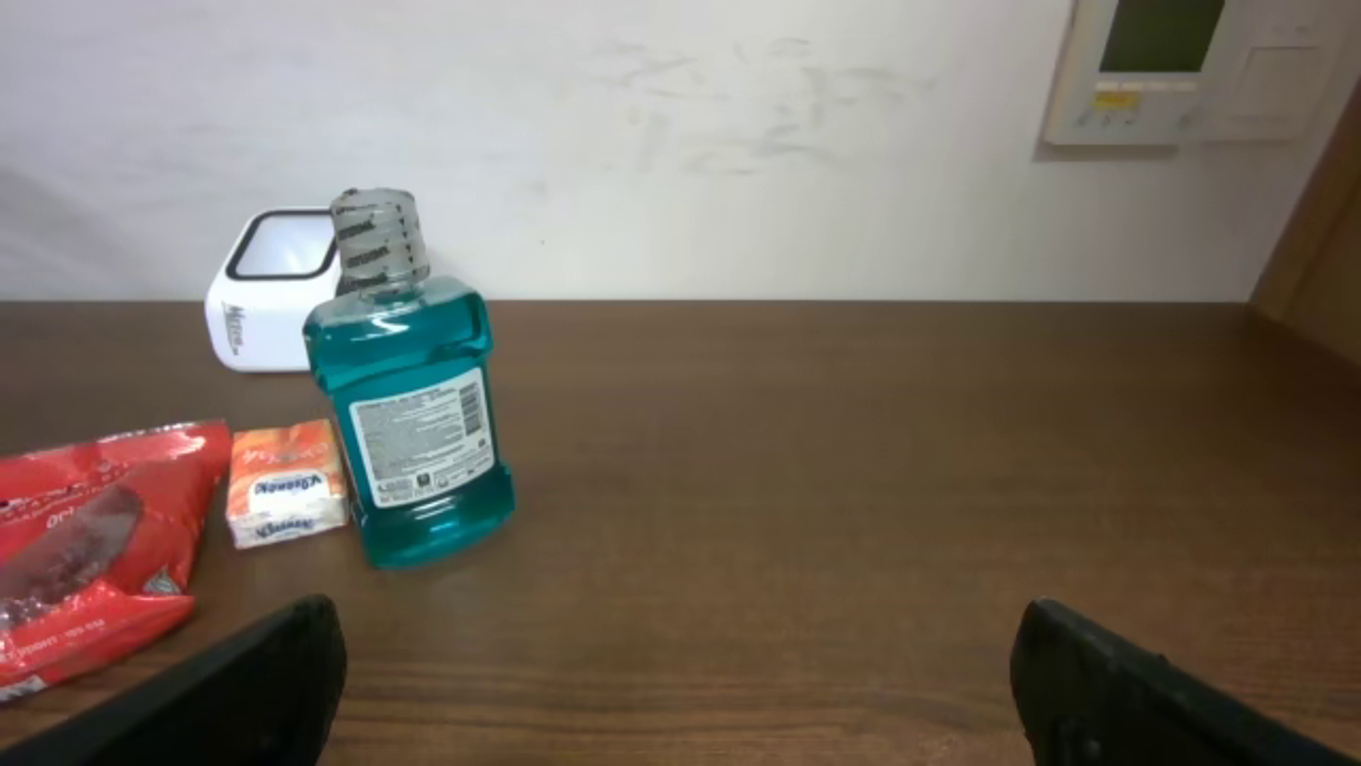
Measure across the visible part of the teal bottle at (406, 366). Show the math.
Actual size ≈ 16.9 cm
Edges: (354, 189), (461, 548)
Apparent size = √((461 - 354)² + (548 - 189)²) = 375 px
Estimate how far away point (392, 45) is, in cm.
52.1
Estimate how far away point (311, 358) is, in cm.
28.0
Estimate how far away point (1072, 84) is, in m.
0.551
